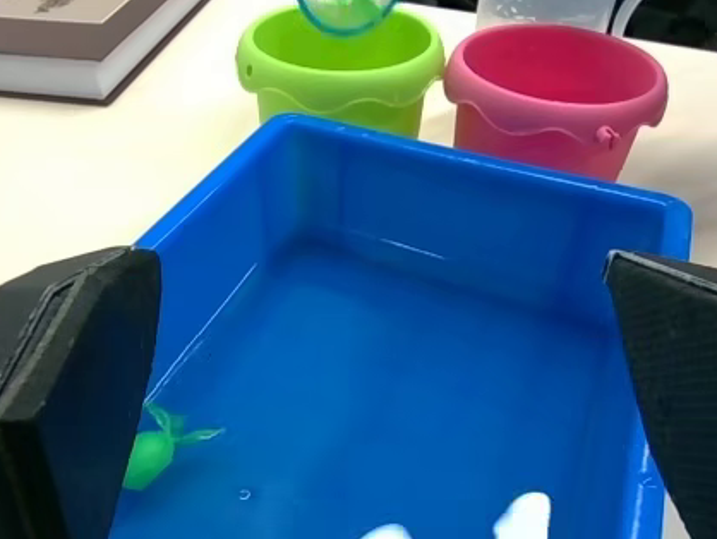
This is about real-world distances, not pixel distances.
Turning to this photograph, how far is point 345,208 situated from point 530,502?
0.546 feet

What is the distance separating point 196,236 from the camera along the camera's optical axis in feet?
0.93

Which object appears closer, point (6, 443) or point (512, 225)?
point (6, 443)

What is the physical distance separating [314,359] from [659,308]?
23.2 centimetres

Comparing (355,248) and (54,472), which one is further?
(355,248)

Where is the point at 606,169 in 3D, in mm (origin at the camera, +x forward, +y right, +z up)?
(344, 124, 50)

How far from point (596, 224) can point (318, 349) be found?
0.444 feet

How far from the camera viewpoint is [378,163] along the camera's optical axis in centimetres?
32.4

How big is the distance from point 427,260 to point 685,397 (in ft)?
0.83

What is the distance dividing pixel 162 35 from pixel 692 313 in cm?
61.5

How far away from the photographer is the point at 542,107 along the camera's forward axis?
334 mm

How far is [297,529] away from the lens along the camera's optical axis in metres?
0.23

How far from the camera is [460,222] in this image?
31.8 cm

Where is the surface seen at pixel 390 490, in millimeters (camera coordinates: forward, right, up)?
(247, 11, -82)

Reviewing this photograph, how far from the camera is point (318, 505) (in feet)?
0.79

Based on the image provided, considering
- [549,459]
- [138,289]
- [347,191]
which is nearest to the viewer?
[138,289]

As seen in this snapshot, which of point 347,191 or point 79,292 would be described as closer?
point 79,292

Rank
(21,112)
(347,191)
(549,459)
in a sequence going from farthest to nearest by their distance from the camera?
(21,112)
(347,191)
(549,459)

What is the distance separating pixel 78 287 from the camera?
7.0 cm

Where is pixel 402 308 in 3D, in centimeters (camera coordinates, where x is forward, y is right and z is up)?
(33.7, 2.1, -1.9)

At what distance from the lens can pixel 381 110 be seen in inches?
14.11

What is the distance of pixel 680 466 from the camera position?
0.262 feet

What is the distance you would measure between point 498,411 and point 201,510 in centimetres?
12.6
